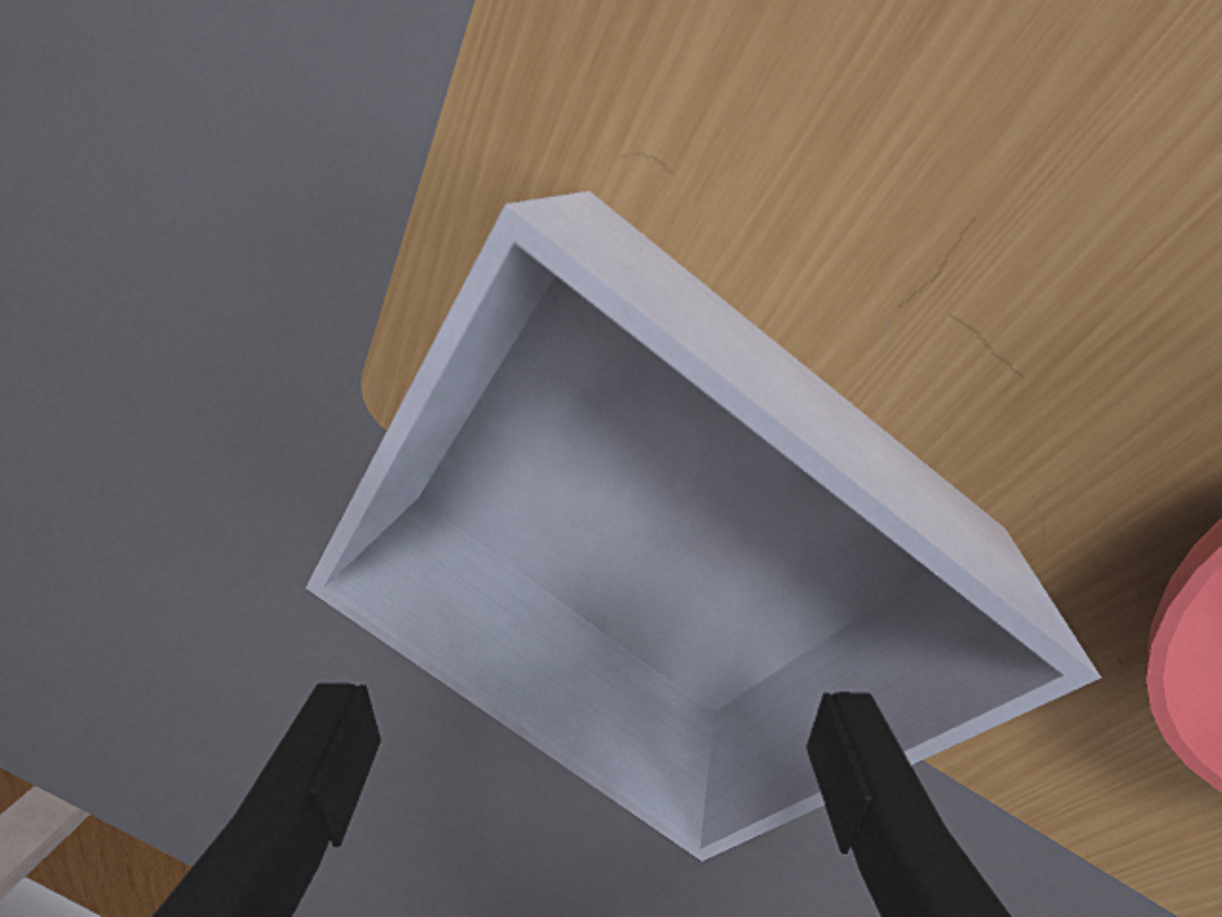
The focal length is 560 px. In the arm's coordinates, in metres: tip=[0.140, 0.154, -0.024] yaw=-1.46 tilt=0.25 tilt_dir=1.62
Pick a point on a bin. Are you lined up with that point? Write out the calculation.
Bin: at (674, 541)
Going straight down, the gripper lands at: (653, 532)
Error right in the picture ≈ 0.007 m
Error up in the picture ≈ -0.002 m
Picture right, in the arm's axes = (cos(yaw), sin(yaw)) = (cos(-1.46), sin(-1.46)) = (0.111, -0.994)
Picture up, in the arm's axes = (-sin(yaw), cos(yaw)) = (0.994, 0.111)
Move = error right * picture right + error up * picture up = 0.007 * (0.111, -0.994) + (-0.002) * (0.994, 0.111) = (-0.001, -0.007) m
New position = tip + move = (0.140, 0.154) + (-0.001, -0.007) = (0.139, 0.147) m
Distance to move = sqrt((-0.001)^2 + (-0.007)^2) = 0.007 m
Lined up (within 0.02 m)? 0.007 < 0.02, so yes
